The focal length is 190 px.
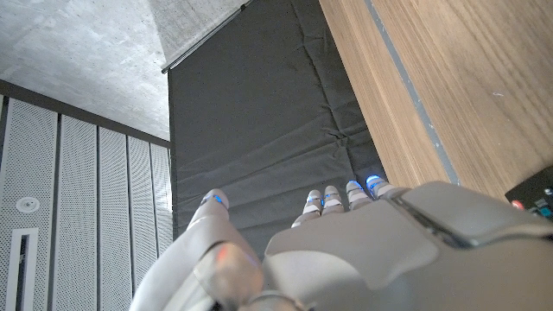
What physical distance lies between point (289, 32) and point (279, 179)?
0.552 meters

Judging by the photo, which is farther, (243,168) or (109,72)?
(109,72)

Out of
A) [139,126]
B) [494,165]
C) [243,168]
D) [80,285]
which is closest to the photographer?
[494,165]

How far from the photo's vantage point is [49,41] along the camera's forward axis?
87.4cm

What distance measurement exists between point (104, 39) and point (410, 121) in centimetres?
130.8

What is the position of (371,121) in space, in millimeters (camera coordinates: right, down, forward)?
(233, -99, 473)

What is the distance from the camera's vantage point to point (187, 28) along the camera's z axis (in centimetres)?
96.4

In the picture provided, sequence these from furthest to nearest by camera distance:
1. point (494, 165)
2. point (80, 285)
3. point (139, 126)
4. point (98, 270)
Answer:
point (139, 126), point (98, 270), point (80, 285), point (494, 165)

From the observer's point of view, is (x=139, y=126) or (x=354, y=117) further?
(x=139, y=126)

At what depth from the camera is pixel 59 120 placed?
1.152 metres

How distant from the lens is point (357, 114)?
0.624 metres

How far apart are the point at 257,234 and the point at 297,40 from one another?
71.0cm

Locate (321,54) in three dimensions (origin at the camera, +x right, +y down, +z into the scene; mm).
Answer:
(163, -373, 704)

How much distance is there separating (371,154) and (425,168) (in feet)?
1.013

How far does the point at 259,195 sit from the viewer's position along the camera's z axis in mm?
732

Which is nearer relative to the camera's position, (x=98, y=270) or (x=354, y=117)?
(x=354, y=117)

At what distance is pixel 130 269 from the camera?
1.304 metres

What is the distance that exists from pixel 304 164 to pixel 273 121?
0.689 feet

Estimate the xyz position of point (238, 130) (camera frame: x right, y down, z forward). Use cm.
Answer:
(-17.0, -13.6, 82.5)

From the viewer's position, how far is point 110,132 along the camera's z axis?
139.6 centimetres

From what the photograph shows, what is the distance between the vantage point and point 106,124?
138.9 centimetres

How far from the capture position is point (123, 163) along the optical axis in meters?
1.432

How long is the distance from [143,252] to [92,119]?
0.927m
